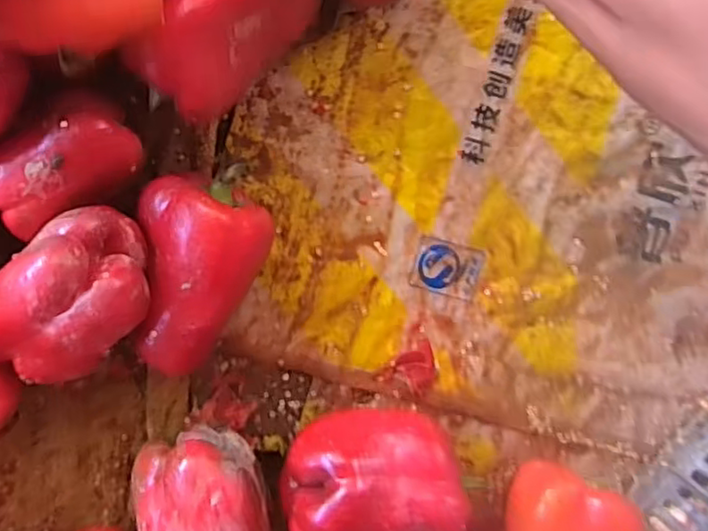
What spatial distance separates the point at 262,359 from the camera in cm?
48.2

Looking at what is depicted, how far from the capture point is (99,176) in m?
0.36

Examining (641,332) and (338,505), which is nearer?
(338,505)

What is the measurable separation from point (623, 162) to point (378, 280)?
0.692 feet

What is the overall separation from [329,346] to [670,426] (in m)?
0.30

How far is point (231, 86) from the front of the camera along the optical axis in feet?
1.23

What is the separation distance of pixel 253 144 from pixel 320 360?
0.17 meters

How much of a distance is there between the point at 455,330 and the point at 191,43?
297 mm

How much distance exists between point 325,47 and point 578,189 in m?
0.23

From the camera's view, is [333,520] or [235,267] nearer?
[235,267]

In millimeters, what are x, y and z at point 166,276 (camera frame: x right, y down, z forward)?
(-116, 6, 377)

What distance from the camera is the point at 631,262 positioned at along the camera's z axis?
0.54 meters

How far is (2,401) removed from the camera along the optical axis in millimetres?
382

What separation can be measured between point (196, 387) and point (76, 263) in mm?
173

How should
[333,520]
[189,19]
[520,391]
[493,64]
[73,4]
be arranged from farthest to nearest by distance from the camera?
[520,391] > [493,64] > [333,520] > [189,19] > [73,4]

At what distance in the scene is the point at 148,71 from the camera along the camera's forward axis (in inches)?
13.53

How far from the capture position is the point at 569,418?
0.56m

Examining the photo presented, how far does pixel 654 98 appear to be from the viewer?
0.27 m

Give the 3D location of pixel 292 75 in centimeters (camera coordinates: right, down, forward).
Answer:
(-4.5, -13.7, 43.5)

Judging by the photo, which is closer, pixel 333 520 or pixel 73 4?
pixel 73 4

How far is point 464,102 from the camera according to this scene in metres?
0.48

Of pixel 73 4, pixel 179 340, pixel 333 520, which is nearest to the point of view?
pixel 73 4

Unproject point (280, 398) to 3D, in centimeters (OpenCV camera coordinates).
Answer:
(-6.0, 9.8, 49.6)
